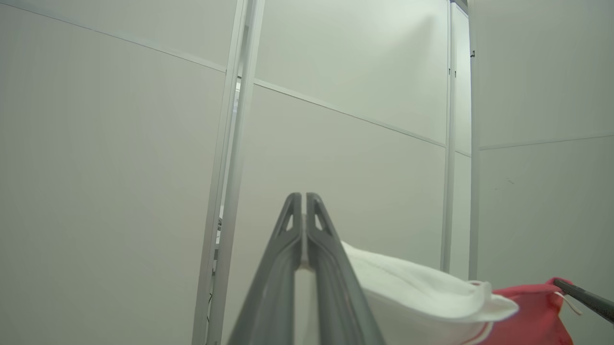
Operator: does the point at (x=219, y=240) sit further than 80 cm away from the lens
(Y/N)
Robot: N
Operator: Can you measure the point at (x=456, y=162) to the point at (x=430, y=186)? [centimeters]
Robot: Approximately 16.3 cm.
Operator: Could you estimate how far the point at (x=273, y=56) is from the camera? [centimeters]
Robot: Estimated at 67.4 cm.
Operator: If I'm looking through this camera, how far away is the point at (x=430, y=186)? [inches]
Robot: Estimated at 38.8 in.
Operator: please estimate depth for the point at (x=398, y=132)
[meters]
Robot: Roughly 0.913 m.
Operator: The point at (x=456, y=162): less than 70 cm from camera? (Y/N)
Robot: N
